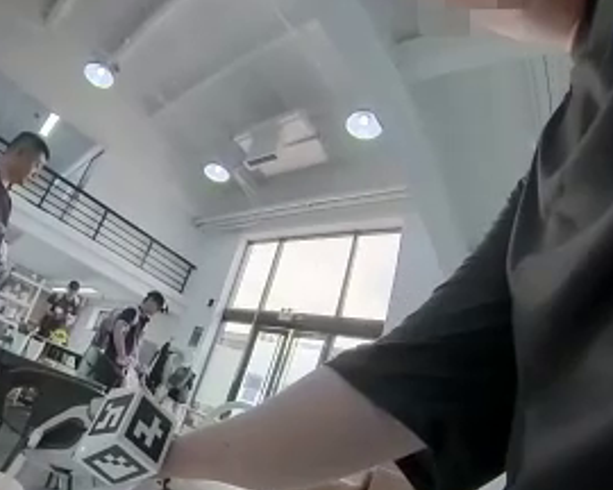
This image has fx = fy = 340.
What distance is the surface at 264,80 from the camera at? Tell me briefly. In this image, the depth of the surface at 264,80 is roughly 214.5 inches.
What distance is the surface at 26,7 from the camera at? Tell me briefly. In this image, the depth of the surface at 26,7 is roughly 165.0 inches.
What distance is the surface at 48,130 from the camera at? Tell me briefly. In this image, the depth of the surface at 48,130 is roughly 222.6 inches.
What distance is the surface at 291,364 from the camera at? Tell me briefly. In this image, the depth of the surface at 291,364 is roughly 221.6 inches.
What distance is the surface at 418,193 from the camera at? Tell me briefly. In this image, the depth of the surface at 418,193 is roughly 88.6 inches.
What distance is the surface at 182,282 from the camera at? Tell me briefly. In this image, the depth of the surface at 182,282 is roughly 279.1 inches.
